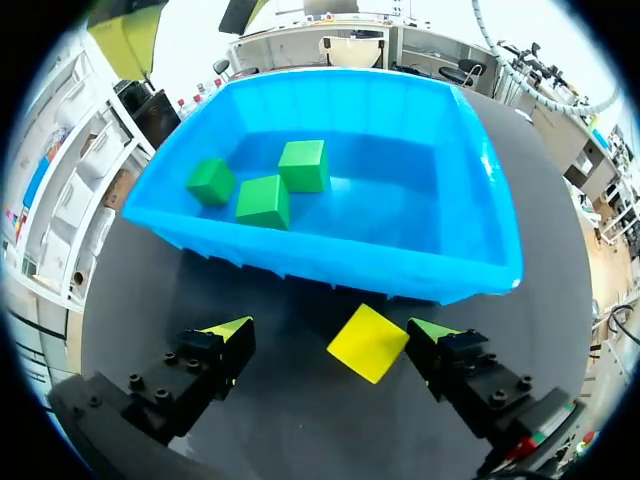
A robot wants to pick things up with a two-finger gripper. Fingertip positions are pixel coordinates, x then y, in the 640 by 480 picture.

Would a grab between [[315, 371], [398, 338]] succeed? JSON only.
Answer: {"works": false, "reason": "blocked"}

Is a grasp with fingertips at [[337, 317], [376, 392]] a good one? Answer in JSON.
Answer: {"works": false, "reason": "blocked"}

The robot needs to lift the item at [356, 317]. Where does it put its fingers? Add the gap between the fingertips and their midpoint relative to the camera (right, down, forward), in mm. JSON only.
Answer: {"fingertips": [[316, 338], [397, 371]], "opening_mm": 52, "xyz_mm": [16, 64, 108]}

